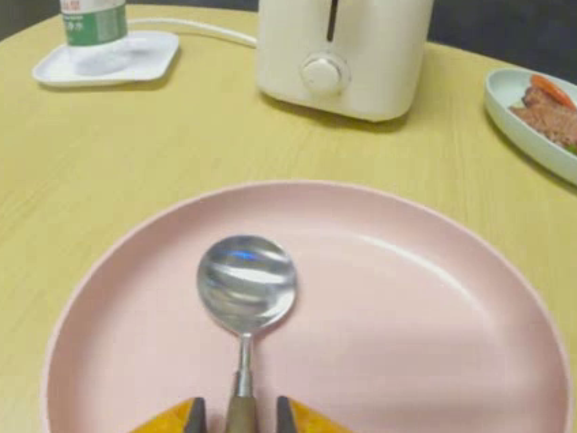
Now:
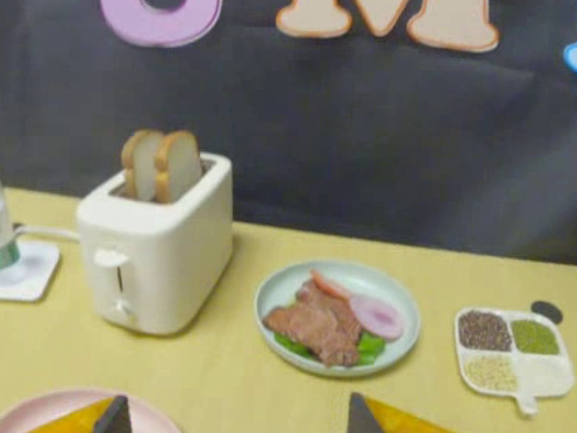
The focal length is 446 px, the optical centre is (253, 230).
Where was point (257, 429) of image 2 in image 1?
[553, 254]
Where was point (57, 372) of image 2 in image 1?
[208, 168]
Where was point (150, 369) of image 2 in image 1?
[366, 165]
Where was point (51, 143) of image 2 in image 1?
out of view
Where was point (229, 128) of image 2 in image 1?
out of view
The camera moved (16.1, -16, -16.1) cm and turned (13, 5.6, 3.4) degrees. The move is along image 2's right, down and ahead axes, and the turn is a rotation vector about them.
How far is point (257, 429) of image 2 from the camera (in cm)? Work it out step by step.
Same point in image 1: (553, 254)
Lens distortion: too large to triangulate
Estimated depth ≈ 39.6 cm
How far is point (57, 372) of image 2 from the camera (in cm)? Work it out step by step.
Same point in image 1: (208, 168)
Lens distortion: too large to triangulate
Estimated depth ≈ 44.0 cm
